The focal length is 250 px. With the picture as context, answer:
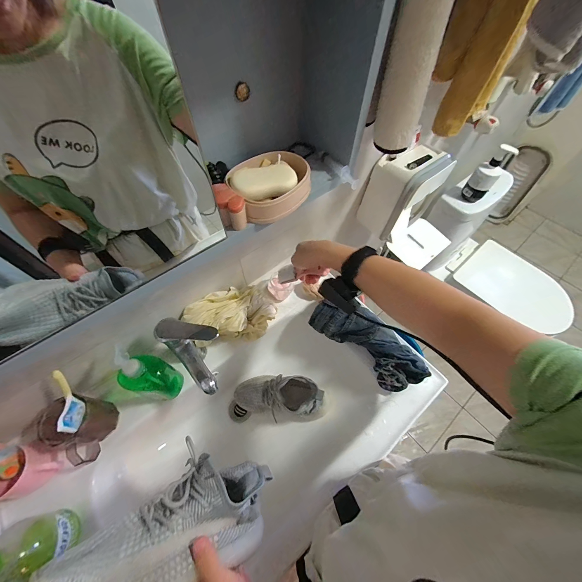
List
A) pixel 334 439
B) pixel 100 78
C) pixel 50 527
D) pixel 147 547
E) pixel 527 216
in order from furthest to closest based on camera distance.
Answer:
pixel 527 216
pixel 334 439
pixel 100 78
pixel 50 527
pixel 147 547

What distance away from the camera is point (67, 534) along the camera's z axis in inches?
15.57

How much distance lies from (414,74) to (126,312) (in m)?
0.59

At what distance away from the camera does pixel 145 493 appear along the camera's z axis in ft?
1.67

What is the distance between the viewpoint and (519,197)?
1688 millimetres

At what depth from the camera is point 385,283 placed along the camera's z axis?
35.1 centimetres

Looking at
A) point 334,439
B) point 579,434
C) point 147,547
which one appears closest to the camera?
point 579,434

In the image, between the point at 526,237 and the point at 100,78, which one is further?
the point at 526,237

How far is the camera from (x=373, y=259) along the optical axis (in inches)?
14.28

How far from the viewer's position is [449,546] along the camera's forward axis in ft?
0.67

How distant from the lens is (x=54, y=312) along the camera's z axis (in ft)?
1.38

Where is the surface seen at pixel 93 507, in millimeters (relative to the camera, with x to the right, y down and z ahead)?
(-360, 394, 459)

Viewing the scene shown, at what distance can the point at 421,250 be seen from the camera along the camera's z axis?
2.572 feet

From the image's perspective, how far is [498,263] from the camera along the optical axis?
3.912 ft

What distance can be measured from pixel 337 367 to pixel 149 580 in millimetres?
479

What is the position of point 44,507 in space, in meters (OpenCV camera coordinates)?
(-0.461, 0.406, 0.471)

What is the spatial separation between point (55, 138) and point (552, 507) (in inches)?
30.66

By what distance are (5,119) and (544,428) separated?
79.0 cm

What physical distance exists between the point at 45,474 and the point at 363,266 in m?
0.64

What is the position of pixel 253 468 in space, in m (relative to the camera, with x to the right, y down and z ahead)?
(-0.055, 0.259, 0.368)

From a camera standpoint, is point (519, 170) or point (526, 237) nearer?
point (519, 170)

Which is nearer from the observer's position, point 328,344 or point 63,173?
point 63,173

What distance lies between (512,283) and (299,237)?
1.13 meters
